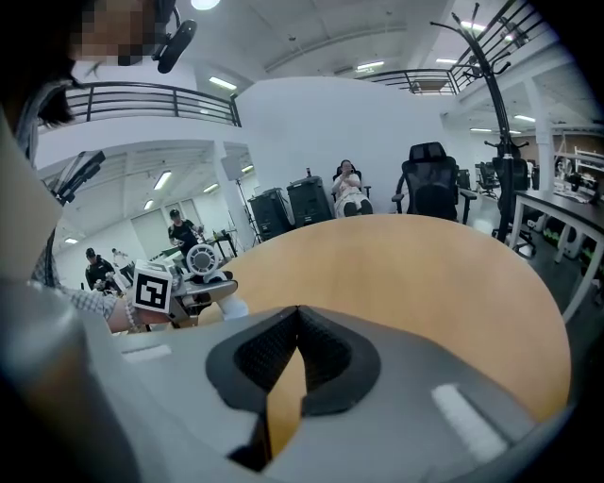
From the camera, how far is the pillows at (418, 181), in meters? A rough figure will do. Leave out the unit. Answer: Not visible
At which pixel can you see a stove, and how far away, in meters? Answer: Not in the image
